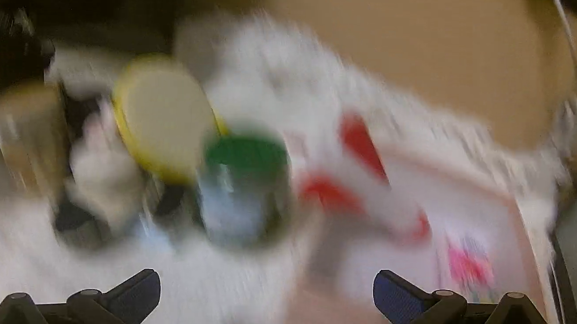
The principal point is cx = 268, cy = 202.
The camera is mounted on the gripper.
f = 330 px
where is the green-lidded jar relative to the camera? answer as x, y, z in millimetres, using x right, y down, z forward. (-15, -9, 220)
